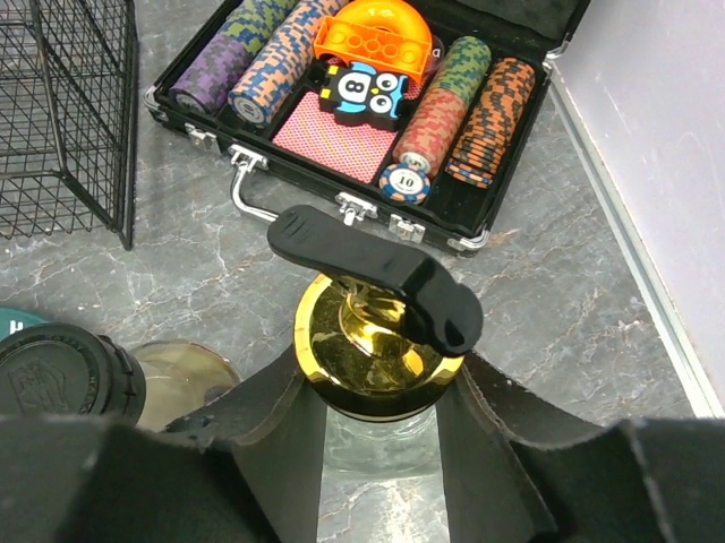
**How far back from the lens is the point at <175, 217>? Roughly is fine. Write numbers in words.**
forty centimetres

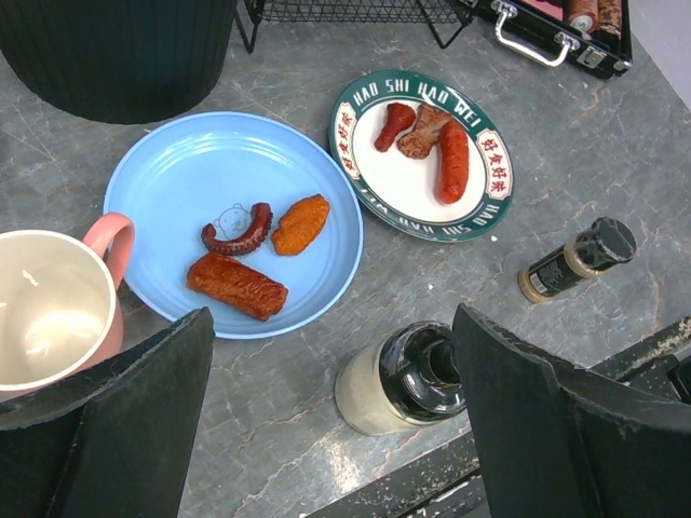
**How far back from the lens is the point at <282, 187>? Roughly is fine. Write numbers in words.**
forty-one centimetres

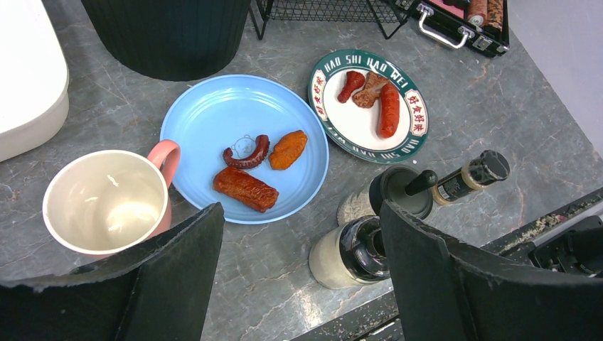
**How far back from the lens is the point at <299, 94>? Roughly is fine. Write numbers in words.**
forty-five centimetres

